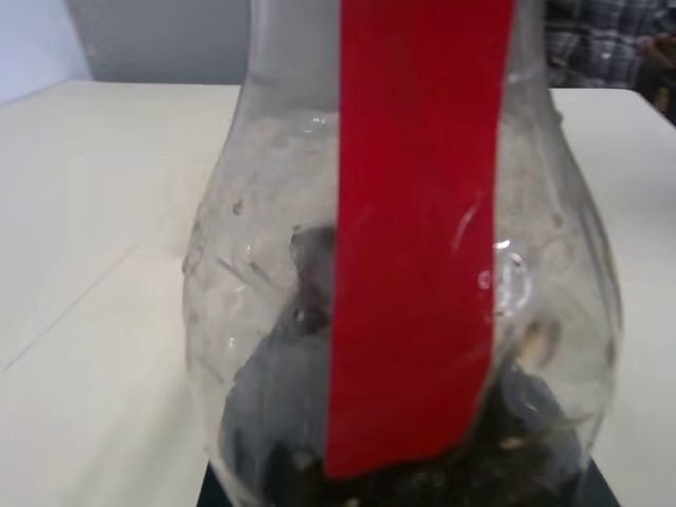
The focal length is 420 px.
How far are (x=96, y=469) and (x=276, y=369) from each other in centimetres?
14.1

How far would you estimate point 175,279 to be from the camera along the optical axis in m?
0.27

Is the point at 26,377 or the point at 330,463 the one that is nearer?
the point at 330,463

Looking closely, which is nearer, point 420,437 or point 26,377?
point 420,437

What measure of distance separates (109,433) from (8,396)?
6.3cm

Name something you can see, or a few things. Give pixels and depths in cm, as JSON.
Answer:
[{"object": "dark drink", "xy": [401, 466], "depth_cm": 4.7}]

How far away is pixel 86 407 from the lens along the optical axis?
0.628 feet

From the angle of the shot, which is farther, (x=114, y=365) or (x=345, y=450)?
(x=114, y=365)

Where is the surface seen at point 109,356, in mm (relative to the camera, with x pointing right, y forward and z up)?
(-121, 217, -54)

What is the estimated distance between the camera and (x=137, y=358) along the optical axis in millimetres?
215

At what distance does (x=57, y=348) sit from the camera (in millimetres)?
224

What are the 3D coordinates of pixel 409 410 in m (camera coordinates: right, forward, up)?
(0.011, 0.065, -0.024)

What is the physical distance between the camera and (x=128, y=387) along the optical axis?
20.0 cm

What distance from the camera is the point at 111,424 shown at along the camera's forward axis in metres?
0.18

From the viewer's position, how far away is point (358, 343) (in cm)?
9.6

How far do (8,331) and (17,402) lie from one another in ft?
0.19

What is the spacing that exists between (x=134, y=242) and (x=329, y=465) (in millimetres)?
308

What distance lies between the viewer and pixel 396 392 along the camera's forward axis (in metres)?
0.08
